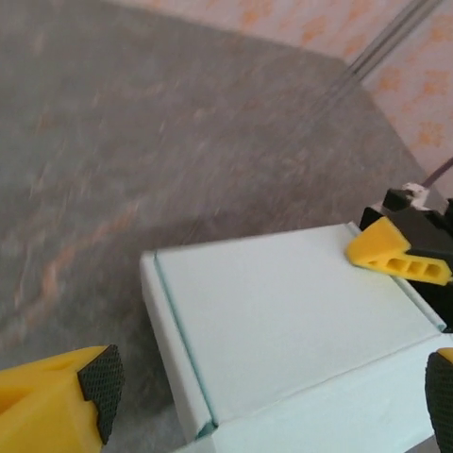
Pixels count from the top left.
The remaining forward travel before the fingers are even with the box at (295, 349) is 70 mm.
Measured sideways from the fingers, the position of the box is 11 mm right.
